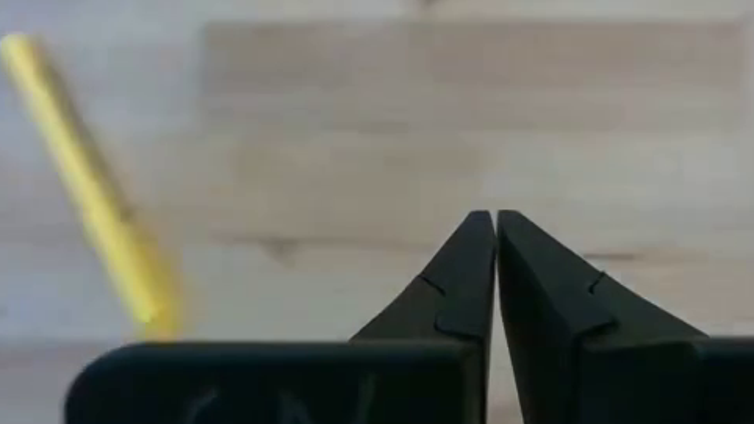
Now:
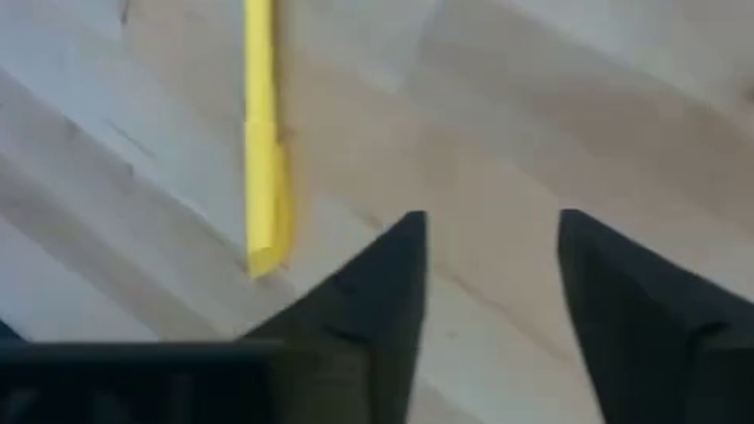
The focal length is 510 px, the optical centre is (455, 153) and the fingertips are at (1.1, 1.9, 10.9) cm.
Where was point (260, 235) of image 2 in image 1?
[144, 308]
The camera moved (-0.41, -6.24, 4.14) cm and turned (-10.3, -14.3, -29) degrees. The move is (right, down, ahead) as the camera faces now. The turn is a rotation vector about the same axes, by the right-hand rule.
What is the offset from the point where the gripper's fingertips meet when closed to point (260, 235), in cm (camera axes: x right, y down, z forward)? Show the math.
In image 1: (144, 308)
Lens distortion: small
Corrected for the turn = (144, 308) rotated by (10.3, 14.3, 29) degrees = (288, 86)
Shift in y = 86 - 235 = -149 px
Pixels from centre = 86 - 153 = -67 px
Depth = (focal length * move down - pixels from centre * move ahead) / shift = (510 * (-6.24) - (-67) * 4.14) / (-149) = (-3182.4 - (-277.38)) / (-149) = -2905.02 / (-149) = 19.5 cm
Right of the camera = (x - centre x) * depth / focal length = (260 - 455) * 19.5 / 510 = -7.5 cm
Down from the camera = (y - centre y) * depth / focal length = (235 - 153) * 19.5 / 510 = 3.1 cm
From the fingertips = (right, down, depth) - fingertips = (-7.5, 3.1, 19.5) - (1.1, 1.9, 10.9) = (-8.6, 1.2, 8.6) cm
Would closing now pinch that exact spot? no
